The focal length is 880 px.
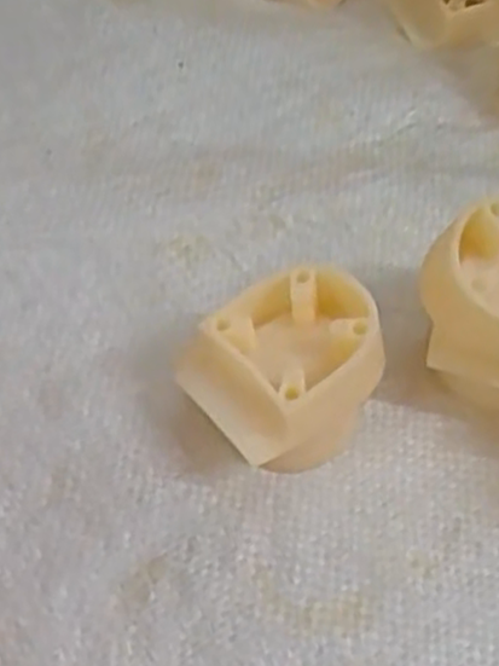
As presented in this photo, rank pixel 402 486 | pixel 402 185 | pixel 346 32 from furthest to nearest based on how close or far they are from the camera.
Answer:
pixel 346 32, pixel 402 185, pixel 402 486

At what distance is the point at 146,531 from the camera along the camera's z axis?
0.274m

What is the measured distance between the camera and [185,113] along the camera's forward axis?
37.8 centimetres

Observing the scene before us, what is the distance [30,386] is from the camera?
30.1 cm

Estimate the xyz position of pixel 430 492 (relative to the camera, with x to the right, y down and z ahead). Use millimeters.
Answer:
(59, 52, 285)

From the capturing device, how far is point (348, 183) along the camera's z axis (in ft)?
1.164

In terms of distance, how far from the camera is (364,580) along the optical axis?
26.8 cm

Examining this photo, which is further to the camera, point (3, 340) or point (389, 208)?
point (389, 208)

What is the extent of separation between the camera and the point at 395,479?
0.288 metres

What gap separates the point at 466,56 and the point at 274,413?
24.3cm

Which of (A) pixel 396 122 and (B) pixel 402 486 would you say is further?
(A) pixel 396 122

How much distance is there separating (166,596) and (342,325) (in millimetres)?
98

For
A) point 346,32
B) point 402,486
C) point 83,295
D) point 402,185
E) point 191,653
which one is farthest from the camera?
point 346,32

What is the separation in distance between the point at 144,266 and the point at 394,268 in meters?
0.095

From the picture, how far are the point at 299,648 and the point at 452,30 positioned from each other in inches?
11.77

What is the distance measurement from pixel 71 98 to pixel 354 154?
12.0cm

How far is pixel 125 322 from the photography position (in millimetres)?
318

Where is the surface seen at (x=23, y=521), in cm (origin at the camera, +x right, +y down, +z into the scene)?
(-6.9, 5.8, 27.4)

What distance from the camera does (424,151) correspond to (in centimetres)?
37.9

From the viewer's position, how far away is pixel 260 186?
1.155 ft

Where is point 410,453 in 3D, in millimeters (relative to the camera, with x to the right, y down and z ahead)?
(54, 41, 292)

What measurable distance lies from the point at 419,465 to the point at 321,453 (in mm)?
34

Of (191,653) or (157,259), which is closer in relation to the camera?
(191,653)
